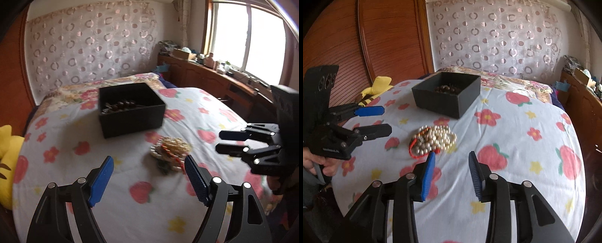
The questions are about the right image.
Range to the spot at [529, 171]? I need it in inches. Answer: Roughly 5.4 in from the viewpoint.
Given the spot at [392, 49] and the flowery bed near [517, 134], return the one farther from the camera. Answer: That's the spot at [392, 49].
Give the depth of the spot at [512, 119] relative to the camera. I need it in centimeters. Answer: The camera is 22.6 cm from the spot at [512, 119].
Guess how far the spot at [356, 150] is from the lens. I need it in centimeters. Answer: Depth: 19.6 cm.
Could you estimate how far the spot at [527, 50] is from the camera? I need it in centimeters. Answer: About 125.1 cm from the camera.
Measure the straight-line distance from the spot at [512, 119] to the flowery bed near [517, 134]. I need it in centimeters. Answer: approx 4.7 cm
